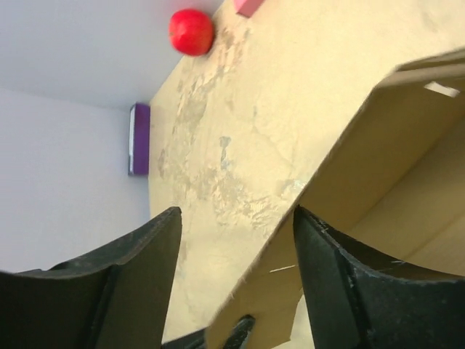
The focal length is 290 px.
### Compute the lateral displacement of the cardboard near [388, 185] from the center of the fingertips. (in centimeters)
12.3cm right.

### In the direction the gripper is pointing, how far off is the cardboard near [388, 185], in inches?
2.4in.

